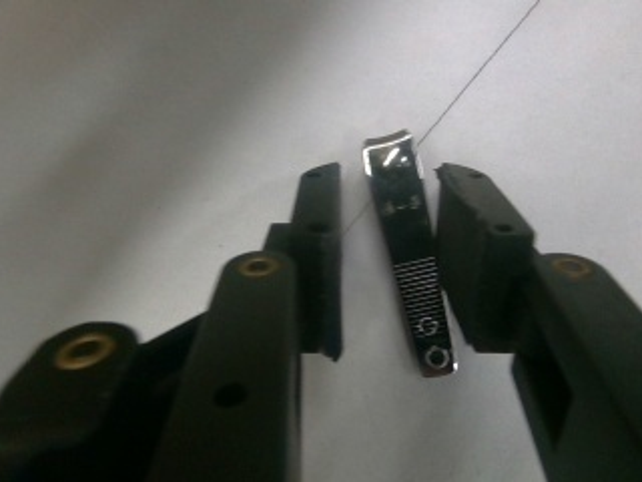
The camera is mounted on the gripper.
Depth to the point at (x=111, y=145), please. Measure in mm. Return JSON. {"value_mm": 113}
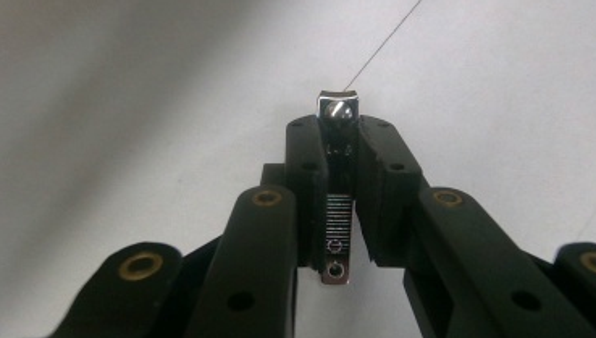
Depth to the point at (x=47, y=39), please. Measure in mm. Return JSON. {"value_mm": 114}
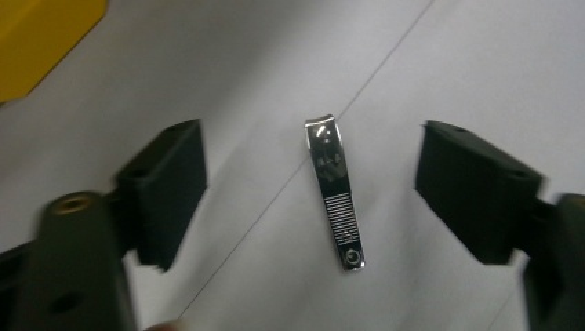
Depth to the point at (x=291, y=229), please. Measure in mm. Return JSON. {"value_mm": 115}
